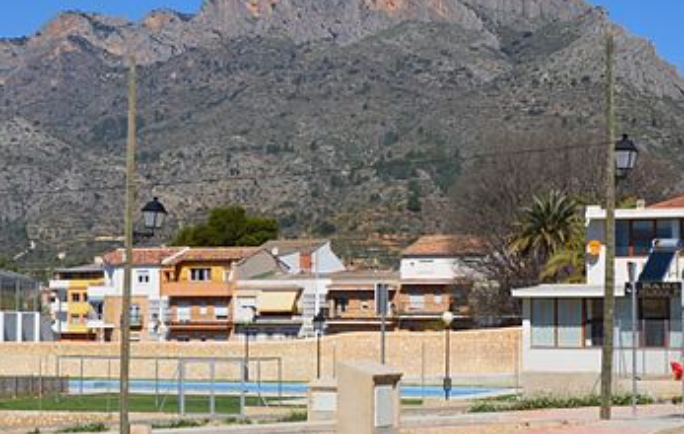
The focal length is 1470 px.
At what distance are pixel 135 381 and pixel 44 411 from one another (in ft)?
55.2

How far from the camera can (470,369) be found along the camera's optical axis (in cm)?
6526

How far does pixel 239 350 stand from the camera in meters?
72.2

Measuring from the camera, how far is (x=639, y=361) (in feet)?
187

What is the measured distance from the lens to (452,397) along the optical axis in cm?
5263

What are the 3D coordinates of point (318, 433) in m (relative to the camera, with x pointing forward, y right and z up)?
(30.73, -0.50, -4.52)

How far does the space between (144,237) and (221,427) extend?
12.0m

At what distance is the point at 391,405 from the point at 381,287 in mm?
14953

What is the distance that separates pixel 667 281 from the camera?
57491 millimetres

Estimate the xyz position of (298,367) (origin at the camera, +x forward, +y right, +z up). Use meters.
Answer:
(64.97, -1.92, -6.68)

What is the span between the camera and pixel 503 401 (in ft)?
142

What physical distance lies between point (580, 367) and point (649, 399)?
20.6 metres

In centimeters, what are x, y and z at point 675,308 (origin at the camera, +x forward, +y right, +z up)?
(5759, 1296, -358)

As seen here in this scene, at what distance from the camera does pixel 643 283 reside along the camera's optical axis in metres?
57.4

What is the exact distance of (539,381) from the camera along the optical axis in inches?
2250

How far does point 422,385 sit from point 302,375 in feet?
23.1

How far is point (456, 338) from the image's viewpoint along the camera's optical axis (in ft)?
214

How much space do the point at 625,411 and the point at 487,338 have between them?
106 feet
